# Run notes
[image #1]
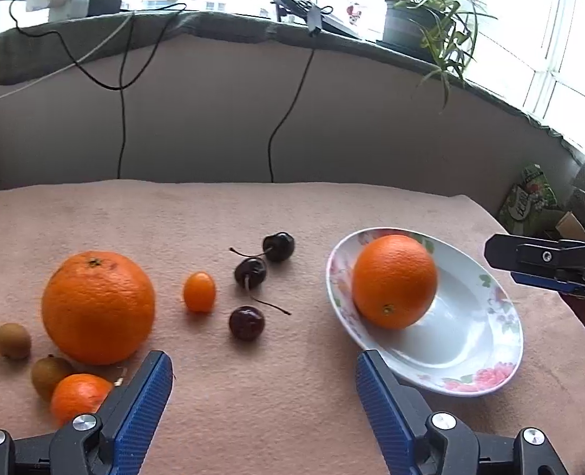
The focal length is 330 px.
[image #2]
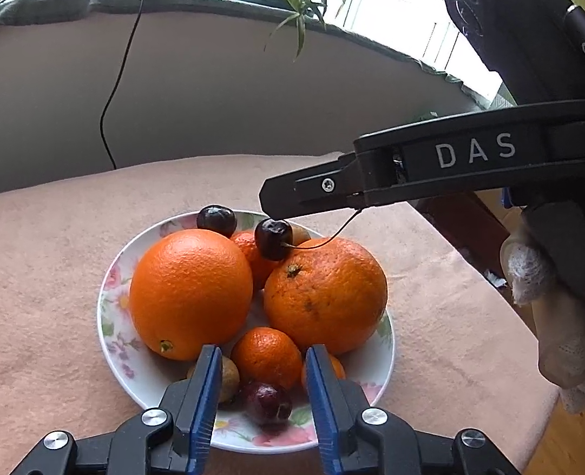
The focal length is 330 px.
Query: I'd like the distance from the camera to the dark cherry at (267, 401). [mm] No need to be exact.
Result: 138
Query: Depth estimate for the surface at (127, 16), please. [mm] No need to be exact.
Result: 317
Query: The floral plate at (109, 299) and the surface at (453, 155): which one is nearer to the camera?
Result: surface at (453, 155)
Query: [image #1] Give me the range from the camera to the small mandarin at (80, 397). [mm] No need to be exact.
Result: 119
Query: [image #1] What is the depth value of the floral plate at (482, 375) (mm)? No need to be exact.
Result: 196
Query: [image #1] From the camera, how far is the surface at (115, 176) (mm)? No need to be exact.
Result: 459
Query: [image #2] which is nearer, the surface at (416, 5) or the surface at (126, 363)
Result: surface at (126, 363)
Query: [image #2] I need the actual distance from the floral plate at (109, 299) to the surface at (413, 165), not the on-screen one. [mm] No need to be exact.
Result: 163
